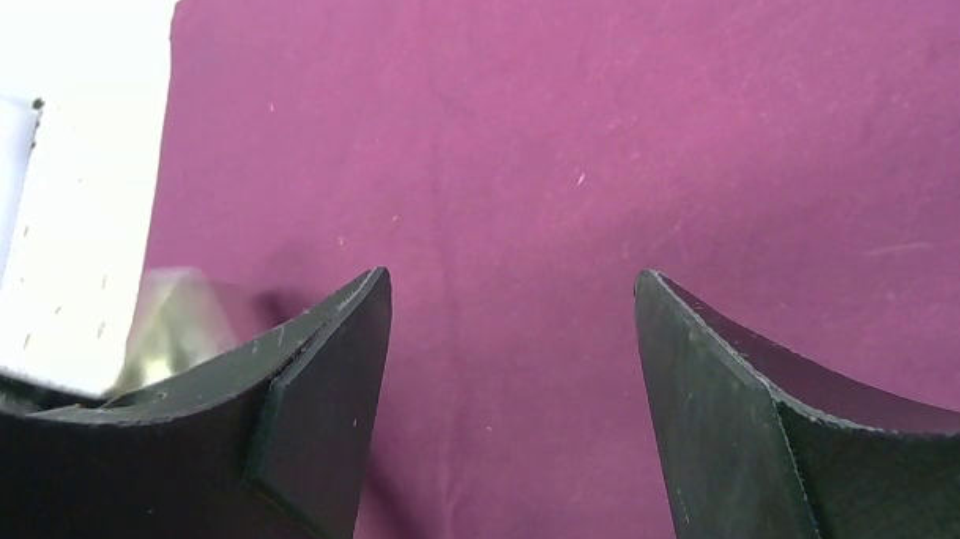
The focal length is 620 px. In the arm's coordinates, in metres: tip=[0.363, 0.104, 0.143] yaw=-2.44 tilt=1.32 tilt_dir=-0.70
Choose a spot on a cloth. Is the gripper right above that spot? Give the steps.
Cloth: pixel (631, 60)
Going straight down, the gripper lands at: (689, 355)
Error right in the picture: about -0.010 m
Error up in the picture: about 0.139 m
Picture right, in the arm's axes = (cos(yaw), sin(yaw)) = (cos(-2.44), sin(-2.44)) = (-0.764, -0.645)
Picture up, in the arm's axes = (-sin(yaw), cos(yaw)) = (0.645, -0.764)
Move = error right * picture right + error up * picture up = -0.010 * (-0.764, -0.645) + 0.139 * (0.645, -0.764) = (0.097, -0.100) m
Target = tip + move = (0.363, 0.104) + (0.097, -0.100) = (0.460, 0.004) m
Distance to move = sqrt(0.097^2 + (-0.100)^2) = 0.139 m
Lined up (within 0.02 m)? 0.139 >= 0.02, so no
